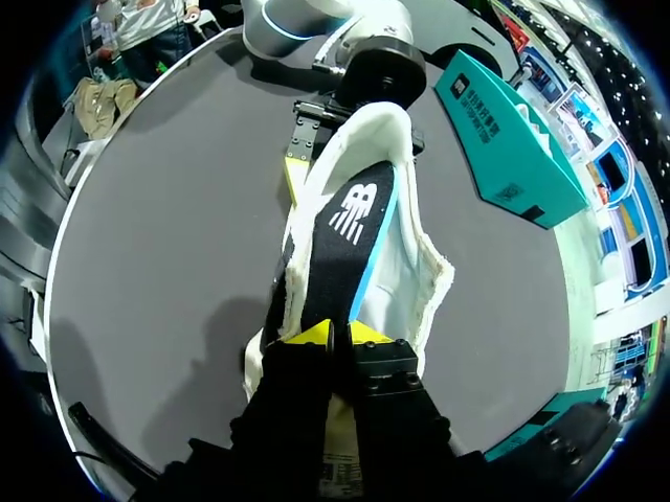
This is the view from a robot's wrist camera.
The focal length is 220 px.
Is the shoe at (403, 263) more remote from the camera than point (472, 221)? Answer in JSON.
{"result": false}
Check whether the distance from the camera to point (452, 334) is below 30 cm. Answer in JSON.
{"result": true}
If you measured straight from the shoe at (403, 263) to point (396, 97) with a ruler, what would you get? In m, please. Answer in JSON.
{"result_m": 0.143}
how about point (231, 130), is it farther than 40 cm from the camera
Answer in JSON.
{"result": false}
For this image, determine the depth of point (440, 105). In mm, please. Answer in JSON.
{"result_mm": 402}
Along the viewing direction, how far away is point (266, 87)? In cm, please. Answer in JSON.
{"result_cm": 28.2}
